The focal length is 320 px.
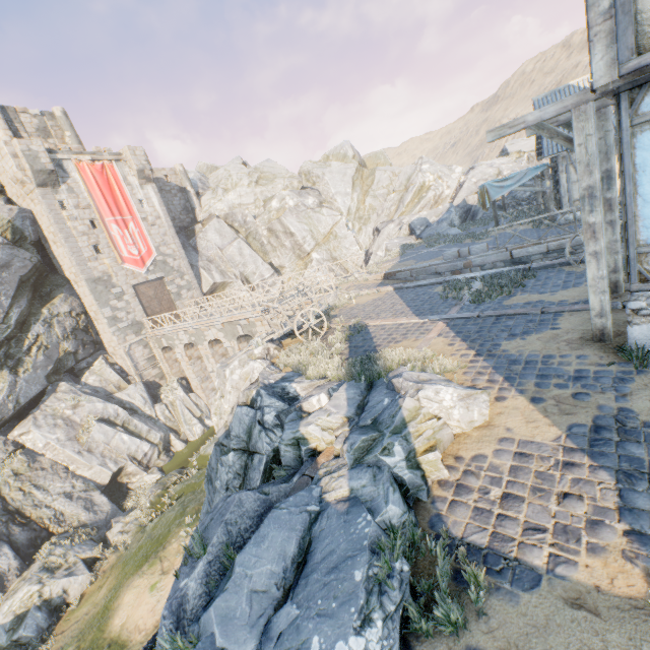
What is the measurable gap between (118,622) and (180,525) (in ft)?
11.5

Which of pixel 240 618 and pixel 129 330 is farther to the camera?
pixel 129 330

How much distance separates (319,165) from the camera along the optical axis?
128 feet

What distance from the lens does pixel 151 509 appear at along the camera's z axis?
1758 centimetres

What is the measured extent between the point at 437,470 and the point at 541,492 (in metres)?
1.13

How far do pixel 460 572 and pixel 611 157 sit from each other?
821 centimetres

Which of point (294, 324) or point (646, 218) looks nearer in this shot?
point (646, 218)

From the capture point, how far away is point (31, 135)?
26.3m

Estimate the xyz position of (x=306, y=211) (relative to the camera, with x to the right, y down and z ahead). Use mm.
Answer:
(-2098, -12642, 36281)

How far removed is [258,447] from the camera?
6.81m

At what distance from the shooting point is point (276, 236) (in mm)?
36688

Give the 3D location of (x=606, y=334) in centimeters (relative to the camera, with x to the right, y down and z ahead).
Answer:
(500, 17, 577)

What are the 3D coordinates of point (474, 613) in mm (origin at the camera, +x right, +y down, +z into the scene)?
(1277, 2464, 2771)

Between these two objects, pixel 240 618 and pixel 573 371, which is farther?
pixel 573 371

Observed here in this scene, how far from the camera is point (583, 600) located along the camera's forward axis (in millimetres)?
2633

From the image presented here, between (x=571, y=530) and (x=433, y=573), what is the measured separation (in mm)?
1407

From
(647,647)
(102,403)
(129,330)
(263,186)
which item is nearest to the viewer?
(647,647)

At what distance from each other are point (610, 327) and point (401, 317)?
5580mm

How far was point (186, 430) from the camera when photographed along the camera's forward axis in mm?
24953

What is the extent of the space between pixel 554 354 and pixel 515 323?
1.83 m

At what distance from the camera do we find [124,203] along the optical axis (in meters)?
26.4

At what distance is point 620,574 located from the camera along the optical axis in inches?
107

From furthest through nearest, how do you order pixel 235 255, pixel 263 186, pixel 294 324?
1. pixel 263 186
2. pixel 235 255
3. pixel 294 324
